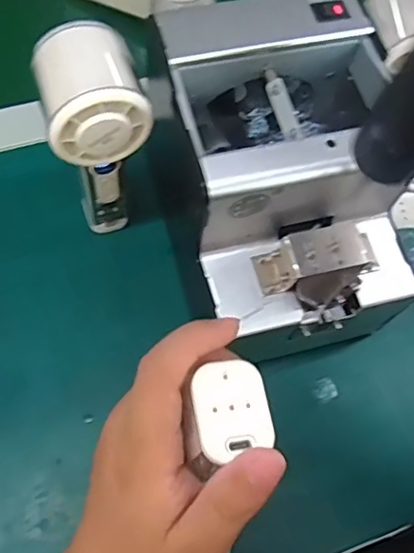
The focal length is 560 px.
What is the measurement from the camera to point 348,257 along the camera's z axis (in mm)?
320

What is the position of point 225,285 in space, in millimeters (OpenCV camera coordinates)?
(10, 5, 324)

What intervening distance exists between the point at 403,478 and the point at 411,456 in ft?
0.06

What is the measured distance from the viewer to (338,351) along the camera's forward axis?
432 mm

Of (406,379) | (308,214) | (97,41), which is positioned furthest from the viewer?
(406,379)

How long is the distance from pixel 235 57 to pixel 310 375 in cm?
24.5

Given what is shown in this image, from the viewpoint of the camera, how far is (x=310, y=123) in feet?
1.27

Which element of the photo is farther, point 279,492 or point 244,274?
point 279,492

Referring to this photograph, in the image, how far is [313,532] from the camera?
0.43 metres

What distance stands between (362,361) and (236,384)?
0.22m

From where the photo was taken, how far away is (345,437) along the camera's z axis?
43.3 centimetres

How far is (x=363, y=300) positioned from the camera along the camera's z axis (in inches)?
13.09

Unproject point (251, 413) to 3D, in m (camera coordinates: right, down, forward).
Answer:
(0.018, 0.055, 0.227)

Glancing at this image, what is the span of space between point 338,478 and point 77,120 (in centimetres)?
32.1

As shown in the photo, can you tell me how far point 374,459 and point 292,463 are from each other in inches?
2.40

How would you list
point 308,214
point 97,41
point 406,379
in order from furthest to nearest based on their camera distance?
1. point 406,379
2. point 308,214
3. point 97,41

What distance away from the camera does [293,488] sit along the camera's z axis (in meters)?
0.44

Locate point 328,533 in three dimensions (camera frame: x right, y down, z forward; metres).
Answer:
(0.090, 0.191, 0.426)

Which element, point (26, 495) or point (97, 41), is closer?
point (97, 41)

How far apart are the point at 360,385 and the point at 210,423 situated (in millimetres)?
236

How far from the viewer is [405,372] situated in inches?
16.28

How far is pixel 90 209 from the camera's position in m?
0.41

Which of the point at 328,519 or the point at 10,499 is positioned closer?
the point at 10,499
